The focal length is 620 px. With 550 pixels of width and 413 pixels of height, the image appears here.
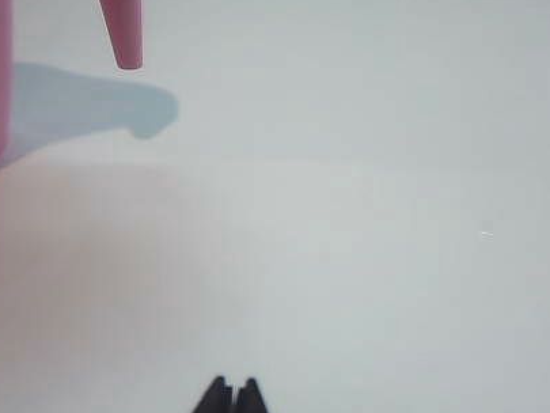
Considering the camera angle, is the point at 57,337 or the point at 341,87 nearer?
the point at 57,337

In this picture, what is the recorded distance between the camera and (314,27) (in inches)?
18.62

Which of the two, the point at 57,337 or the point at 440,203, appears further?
the point at 440,203

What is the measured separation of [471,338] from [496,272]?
1.63 inches

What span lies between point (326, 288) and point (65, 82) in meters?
0.243

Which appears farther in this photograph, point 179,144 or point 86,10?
point 86,10

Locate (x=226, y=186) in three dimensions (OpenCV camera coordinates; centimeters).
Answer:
(-2.6, -1.0, 32.6)

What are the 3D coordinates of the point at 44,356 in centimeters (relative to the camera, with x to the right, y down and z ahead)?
(-8.9, 5.8, 24.8)

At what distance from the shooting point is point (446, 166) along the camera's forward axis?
1.106ft

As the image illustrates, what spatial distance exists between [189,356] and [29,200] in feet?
0.432

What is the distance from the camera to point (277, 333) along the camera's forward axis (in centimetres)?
25.4

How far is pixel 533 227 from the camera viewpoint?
299 mm

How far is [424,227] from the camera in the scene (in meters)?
0.300

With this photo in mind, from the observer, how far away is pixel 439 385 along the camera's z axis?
0.235 metres

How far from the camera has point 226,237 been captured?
0.297m

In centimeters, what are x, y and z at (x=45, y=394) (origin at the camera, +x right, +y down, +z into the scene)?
(-8.4, 6.9, 23.6)

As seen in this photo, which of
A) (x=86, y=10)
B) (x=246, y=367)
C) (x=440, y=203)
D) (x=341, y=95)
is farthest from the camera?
(x=86, y=10)

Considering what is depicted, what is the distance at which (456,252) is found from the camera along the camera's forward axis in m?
0.287

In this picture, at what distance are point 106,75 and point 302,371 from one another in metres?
0.264

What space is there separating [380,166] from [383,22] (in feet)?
0.623

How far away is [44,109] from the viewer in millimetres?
385

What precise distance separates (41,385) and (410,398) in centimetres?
13.7

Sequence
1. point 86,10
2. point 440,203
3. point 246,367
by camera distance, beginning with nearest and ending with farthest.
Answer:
1. point 246,367
2. point 440,203
3. point 86,10
